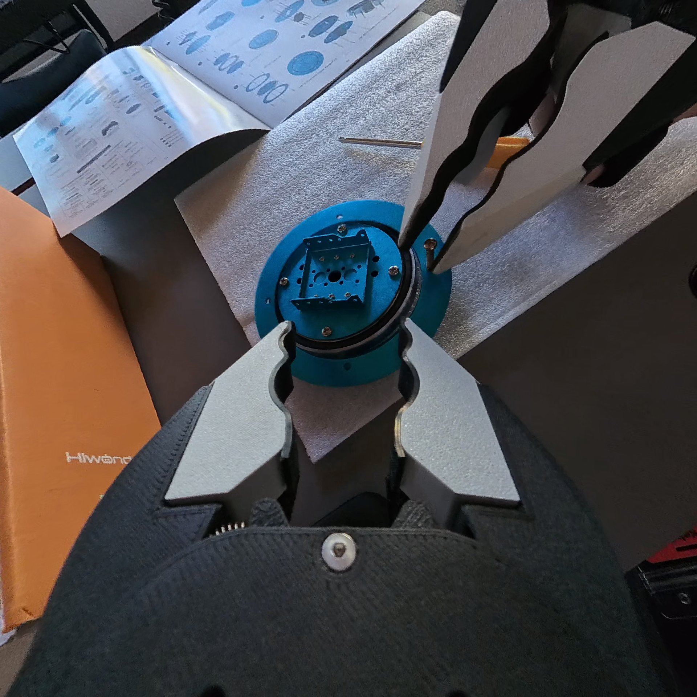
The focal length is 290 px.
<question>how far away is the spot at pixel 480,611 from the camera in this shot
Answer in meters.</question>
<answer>approximately 0.043 meters</answer>
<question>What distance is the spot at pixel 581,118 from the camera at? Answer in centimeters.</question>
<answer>approximately 10.5 centimeters</answer>
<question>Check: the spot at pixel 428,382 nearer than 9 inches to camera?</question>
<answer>yes</answer>
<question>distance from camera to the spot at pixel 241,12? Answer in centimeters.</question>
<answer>approximately 36.4 centimeters</answer>
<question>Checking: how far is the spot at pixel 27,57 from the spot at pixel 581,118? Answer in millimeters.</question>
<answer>approximately 2014 millimeters</answer>
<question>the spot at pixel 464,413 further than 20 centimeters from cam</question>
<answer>no</answer>
